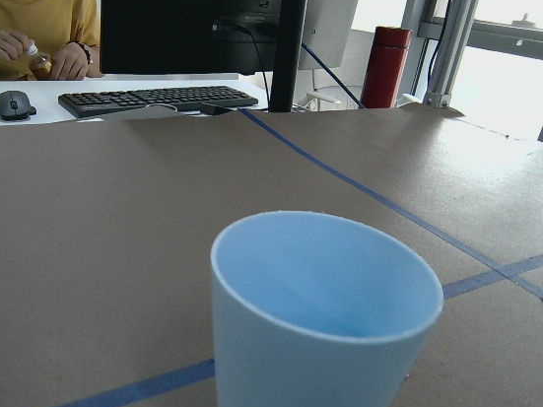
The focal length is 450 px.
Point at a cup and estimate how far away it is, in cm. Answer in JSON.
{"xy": [327, 306], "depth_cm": 19.8}
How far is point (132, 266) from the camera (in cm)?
29.2
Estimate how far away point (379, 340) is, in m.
0.125
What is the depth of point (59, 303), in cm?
25.4
